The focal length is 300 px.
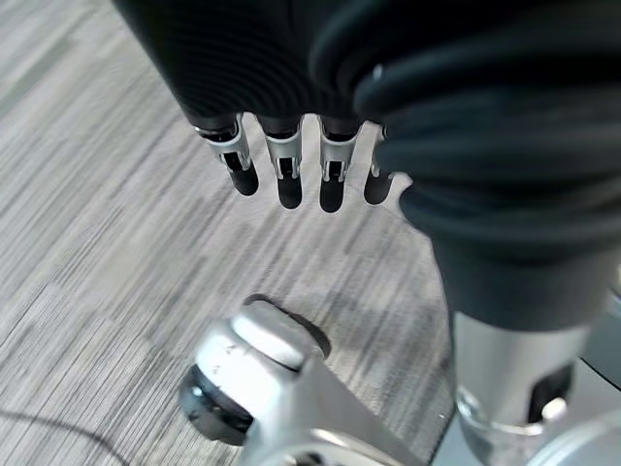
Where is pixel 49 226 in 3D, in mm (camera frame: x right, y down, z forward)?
(-437, -38, 496)

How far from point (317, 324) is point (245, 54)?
0.493 m

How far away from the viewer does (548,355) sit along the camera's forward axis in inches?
2.65

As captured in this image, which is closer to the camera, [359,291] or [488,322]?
[488,322]

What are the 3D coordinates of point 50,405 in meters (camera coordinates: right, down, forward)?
(-0.404, 0.236, 0.459)

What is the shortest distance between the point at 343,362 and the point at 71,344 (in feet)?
1.421

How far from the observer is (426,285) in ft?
1.825

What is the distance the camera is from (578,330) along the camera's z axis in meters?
0.063

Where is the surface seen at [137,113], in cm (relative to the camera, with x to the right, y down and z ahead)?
(-31.9, -24.3, 54.1)

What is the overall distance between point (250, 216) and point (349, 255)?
0.189 m

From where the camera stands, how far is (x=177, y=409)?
1.578ft

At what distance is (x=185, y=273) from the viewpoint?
0.508 meters

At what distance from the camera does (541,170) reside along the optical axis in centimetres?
4.1

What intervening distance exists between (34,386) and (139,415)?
16.2 cm

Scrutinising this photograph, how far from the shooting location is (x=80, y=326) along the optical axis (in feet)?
1.574

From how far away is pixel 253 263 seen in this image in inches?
20.58

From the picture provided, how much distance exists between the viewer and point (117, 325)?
0.486m

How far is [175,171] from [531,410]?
56.9 centimetres

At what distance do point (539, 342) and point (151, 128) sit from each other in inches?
24.74

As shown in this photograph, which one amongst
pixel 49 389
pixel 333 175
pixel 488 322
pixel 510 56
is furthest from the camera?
pixel 49 389

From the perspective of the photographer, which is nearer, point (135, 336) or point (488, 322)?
point (488, 322)

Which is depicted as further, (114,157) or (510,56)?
(114,157)

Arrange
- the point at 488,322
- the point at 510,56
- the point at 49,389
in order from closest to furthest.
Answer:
1. the point at 510,56
2. the point at 488,322
3. the point at 49,389
